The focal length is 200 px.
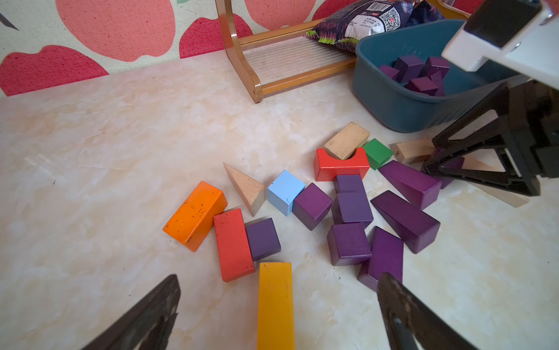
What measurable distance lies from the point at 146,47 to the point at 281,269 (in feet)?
1.635

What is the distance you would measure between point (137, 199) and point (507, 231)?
41.5cm

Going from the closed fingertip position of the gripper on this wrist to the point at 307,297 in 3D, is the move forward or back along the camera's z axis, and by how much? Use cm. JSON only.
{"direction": "forward", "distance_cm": 8.3}

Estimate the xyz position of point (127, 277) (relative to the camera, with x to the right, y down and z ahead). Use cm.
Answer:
(-14.4, 9.7, 19.0)

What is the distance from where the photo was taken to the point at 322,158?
23.1 centimetres

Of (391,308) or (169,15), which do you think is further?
(169,15)

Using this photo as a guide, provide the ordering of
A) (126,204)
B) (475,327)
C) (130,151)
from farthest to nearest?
1. (130,151)
2. (126,204)
3. (475,327)

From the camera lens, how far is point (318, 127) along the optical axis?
297 mm

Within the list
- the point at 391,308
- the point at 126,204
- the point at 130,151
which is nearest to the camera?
the point at 391,308

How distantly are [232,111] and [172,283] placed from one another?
27.1cm

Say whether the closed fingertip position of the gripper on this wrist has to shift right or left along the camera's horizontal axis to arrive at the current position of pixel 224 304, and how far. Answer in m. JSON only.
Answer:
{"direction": "left", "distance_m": 0.047}

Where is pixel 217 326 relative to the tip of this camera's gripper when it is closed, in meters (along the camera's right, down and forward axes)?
(-0.050, 0.074, 0.073)

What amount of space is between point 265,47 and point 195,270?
0.429 metres

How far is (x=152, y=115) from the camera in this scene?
0.320m

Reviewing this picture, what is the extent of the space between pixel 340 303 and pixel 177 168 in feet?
0.780

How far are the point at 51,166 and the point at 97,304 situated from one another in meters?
0.205

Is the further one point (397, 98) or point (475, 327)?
point (397, 98)

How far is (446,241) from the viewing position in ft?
0.666

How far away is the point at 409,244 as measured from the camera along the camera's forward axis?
19.9cm

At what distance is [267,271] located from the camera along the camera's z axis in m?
0.175

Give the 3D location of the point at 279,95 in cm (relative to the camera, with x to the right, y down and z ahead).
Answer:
(0.7, -12.3, 34.2)

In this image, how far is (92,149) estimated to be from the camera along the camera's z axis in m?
0.282

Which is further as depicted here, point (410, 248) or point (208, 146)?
point (208, 146)

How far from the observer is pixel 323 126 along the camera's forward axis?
0.299m

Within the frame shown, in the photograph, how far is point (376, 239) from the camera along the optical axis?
19.5cm

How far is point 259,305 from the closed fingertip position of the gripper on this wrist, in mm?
86

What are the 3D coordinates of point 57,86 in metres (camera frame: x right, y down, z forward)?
(-0.450, -0.163, 0.402)
